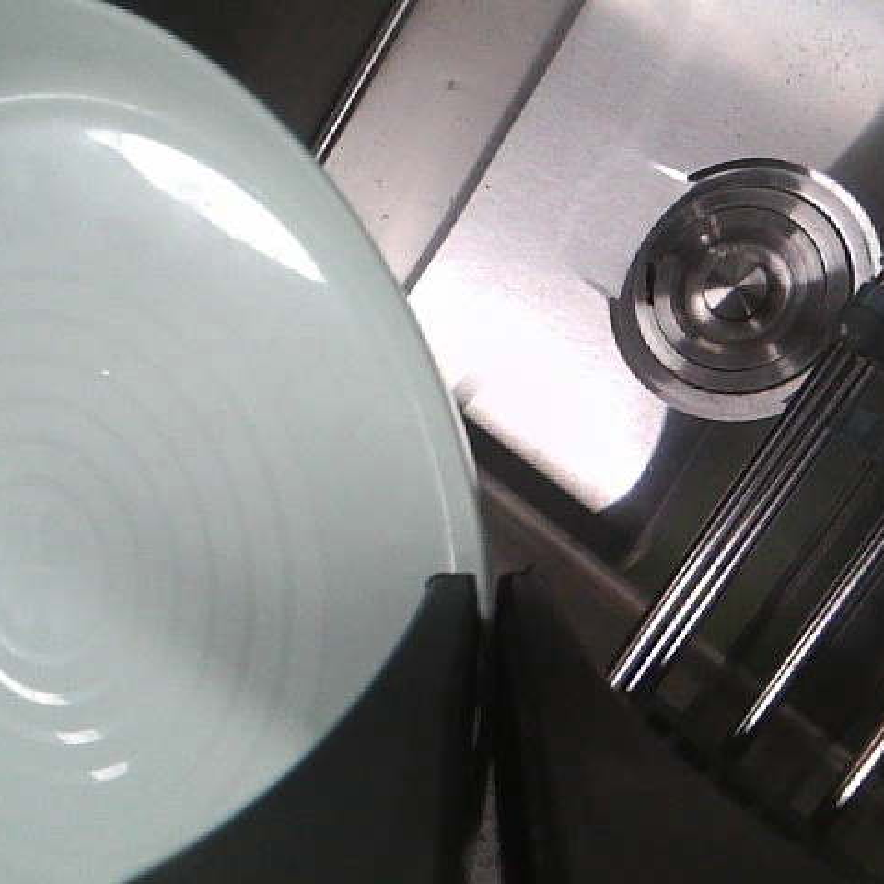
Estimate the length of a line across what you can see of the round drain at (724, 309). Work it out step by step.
True size: about 13.2 cm
Opposite edges: (665, 399), (815, 173)
Size in the image = sqrt((815 - 665)^2 + (399 - 173)^2) = 271 px
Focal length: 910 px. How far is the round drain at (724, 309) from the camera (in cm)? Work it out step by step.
Depth = focal length * true size / size in the image = 910 * 13.2 / 271 = 44.3 cm
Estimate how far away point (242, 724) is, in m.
0.142
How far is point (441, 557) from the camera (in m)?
0.130
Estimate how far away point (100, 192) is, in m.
0.148
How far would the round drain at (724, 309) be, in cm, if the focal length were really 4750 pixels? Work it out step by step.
Depth = focal length * true size / size in the image = 4750 * 13.2 / 271 = 231.4 cm
